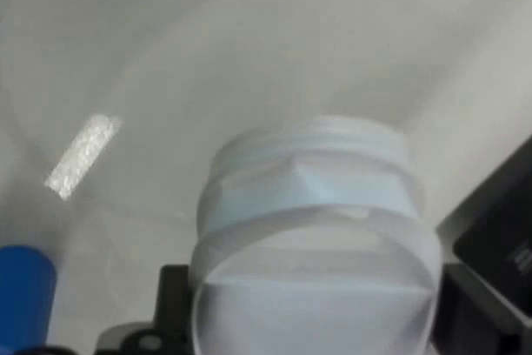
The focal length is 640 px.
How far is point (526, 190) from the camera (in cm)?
24.8
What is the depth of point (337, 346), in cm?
15.2
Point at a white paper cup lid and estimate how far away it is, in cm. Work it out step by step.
Pixel: (316, 245)
Endpoints: (190, 261), (439, 290)
Apparent size = sqrt((439 - 190)^2 + (290 - 261)^2) = 251 px
Physical size ≈ 5.8 cm
Distance from the camera = focal length * physical size / apparent size = 640 * 5.8 / 251 = 14.8 cm
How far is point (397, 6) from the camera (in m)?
0.214
